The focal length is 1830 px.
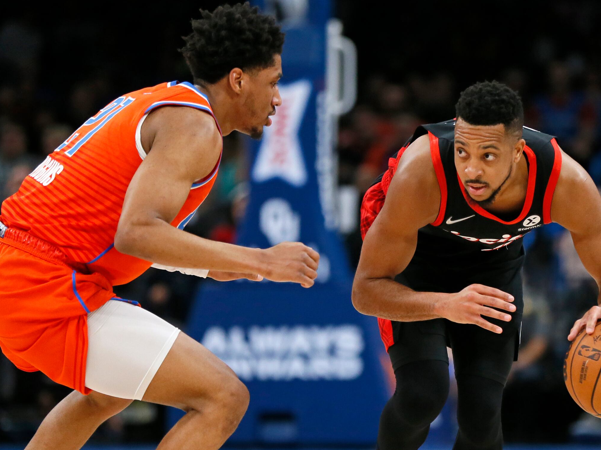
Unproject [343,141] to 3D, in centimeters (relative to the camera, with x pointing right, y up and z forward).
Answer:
(50, 98, 2136)

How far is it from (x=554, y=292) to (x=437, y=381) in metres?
9.40

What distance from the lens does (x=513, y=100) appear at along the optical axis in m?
6.72

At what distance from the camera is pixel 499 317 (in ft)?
19.7

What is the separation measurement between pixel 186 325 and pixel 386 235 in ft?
32.2

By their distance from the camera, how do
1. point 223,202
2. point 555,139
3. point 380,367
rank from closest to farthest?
point 555,139, point 380,367, point 223,202

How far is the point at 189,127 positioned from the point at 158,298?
10155 mm

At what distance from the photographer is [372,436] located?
1449 cm

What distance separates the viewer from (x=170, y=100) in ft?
20.6

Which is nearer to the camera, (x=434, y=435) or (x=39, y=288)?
(x=39, y=288)

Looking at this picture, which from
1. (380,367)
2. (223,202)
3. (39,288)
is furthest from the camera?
(223,202)

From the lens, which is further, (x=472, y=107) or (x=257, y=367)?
(x=257, y=367)

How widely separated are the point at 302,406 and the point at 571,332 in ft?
27.0

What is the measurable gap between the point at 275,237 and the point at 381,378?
1.47 meters

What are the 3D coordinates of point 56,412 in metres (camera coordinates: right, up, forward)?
(-0.92, -0.71, 6.91)

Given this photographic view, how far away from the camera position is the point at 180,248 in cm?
580

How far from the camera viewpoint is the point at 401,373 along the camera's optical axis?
23.8 feet

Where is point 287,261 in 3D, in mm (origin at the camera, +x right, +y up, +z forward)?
(-44, -118, 5958)

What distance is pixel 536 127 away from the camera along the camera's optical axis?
21.4 m

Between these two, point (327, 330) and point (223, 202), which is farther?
point (223, 202)

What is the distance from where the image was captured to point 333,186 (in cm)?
1680

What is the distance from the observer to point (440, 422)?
15281 mm

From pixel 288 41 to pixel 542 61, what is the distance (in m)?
9.35
